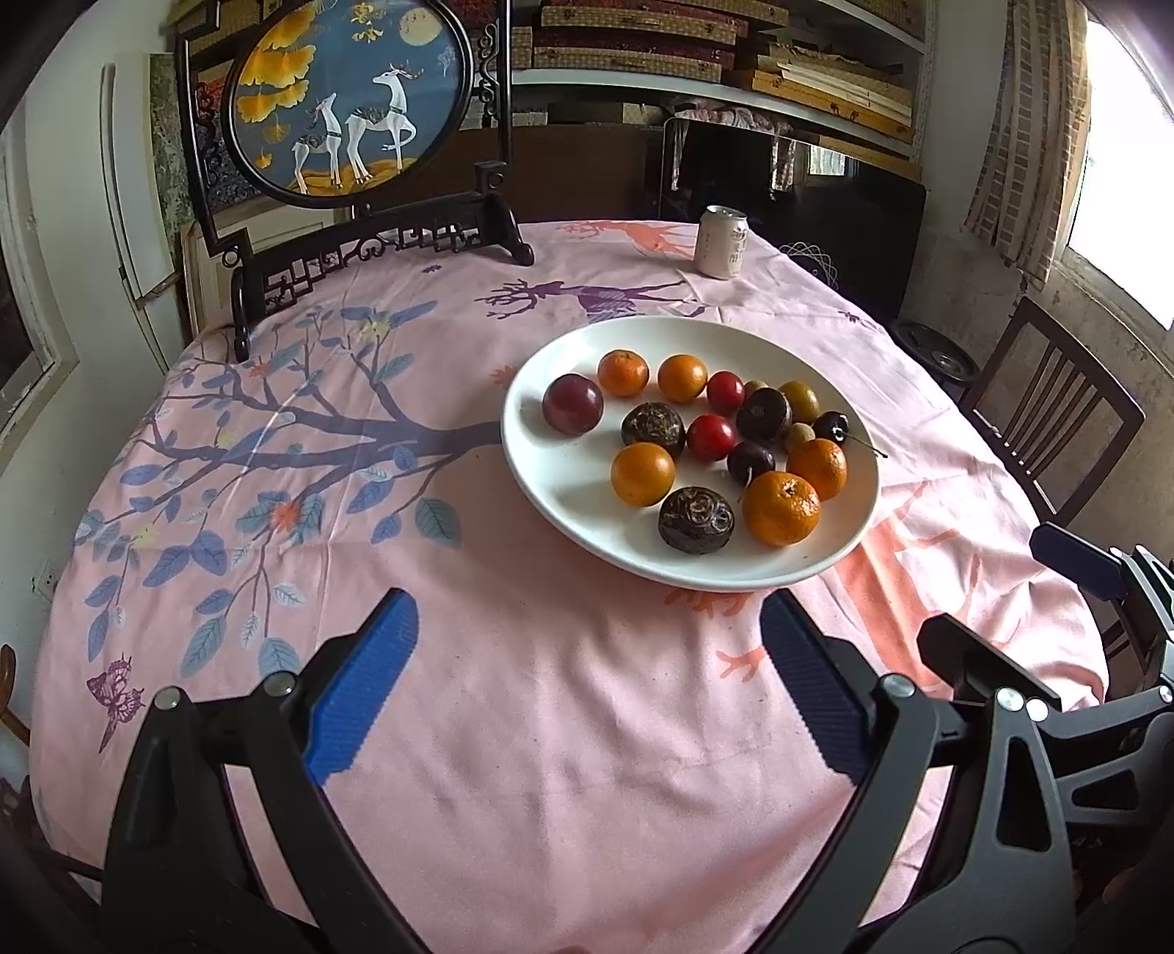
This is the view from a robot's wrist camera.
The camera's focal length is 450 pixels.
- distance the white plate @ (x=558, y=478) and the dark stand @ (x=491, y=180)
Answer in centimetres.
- about 46.6 centimetres
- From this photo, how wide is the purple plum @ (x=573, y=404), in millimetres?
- about 41 millimetres
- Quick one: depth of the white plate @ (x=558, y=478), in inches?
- about 10.8 inches
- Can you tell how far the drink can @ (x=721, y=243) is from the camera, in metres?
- about 0.505 metres
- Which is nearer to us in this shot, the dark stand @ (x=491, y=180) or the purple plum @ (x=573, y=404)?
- the purple plum
